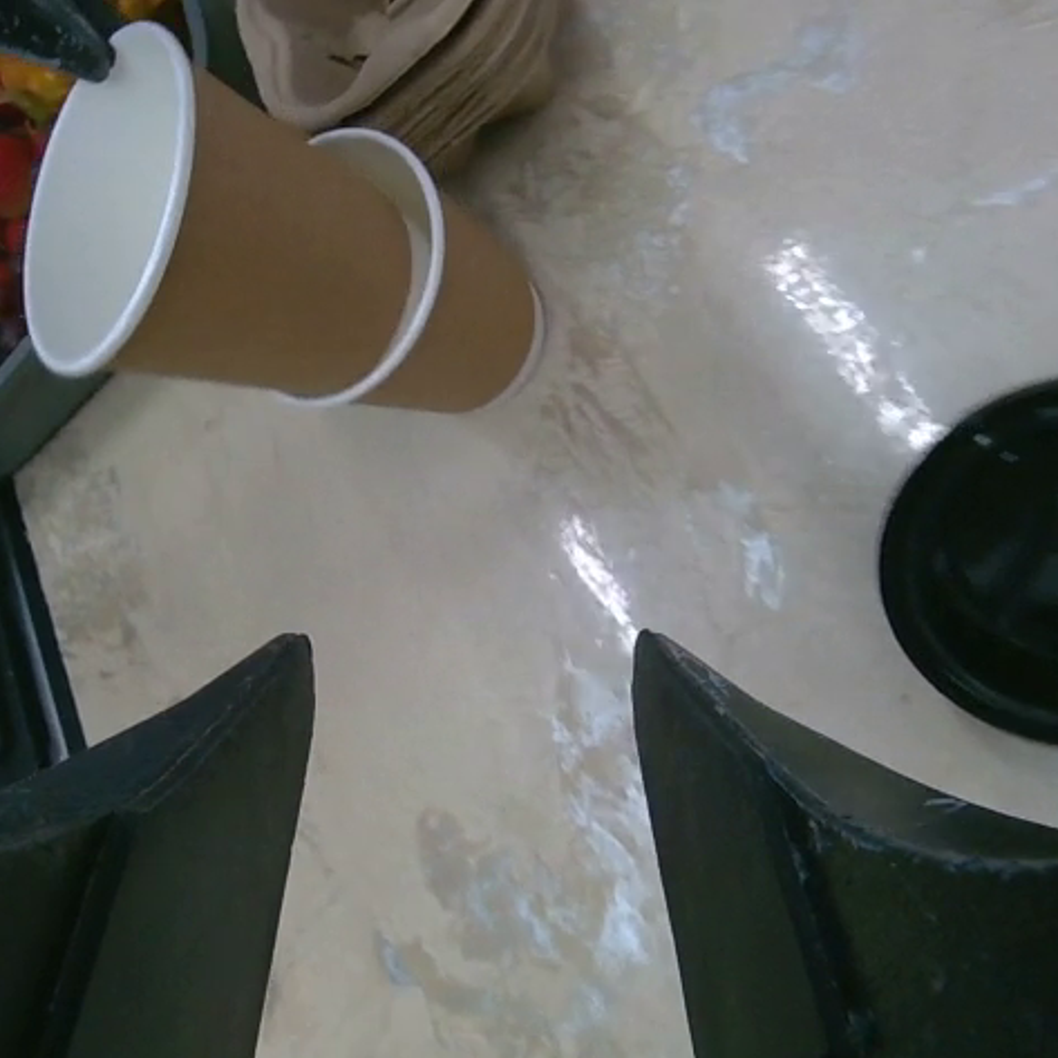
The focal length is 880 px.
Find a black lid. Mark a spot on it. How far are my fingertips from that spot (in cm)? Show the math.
Where the fingertips would meet: pixel (470, 651), depth ≈ 14.9 cm
Black lid: pixel (1030, 537), depth ≈ 22.1 cm
Forward = object depth - fingertip depth = 22.1 - 14.9 = 7.2 cm
Right of the fingertips ≈ 14.2 cm
Down from the fingertips ≈ -2.0 cm
Distance = sqrt(forward^2 + right^2 + down^2) = sqrt(7.2^2 + 14.2^2 + (-2.0)^2) = 16.0 cm
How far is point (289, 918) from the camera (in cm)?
37.9
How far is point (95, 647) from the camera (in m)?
0.468
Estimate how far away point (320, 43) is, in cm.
33.2
